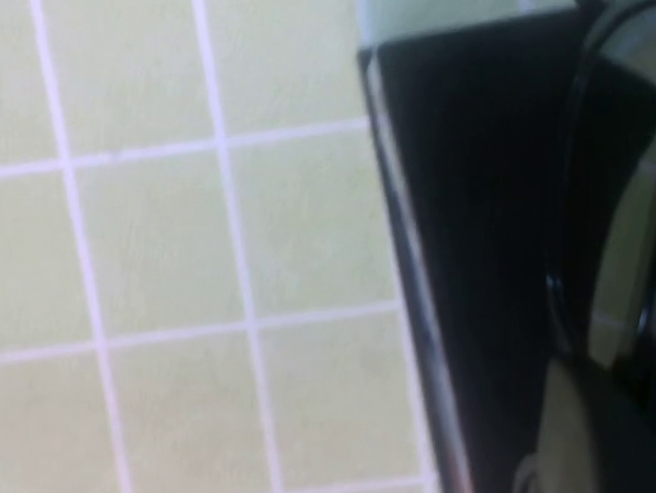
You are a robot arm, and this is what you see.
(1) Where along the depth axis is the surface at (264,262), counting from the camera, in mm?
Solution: Looks like 196mm.
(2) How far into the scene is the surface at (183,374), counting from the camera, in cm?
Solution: I'd estimate 19.9cm.
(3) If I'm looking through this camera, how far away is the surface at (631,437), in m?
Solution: It's about 0.088m away.
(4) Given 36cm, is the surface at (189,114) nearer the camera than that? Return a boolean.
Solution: True
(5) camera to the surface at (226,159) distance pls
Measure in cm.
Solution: 19.4cm or so.
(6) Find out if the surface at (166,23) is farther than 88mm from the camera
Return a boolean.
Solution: True
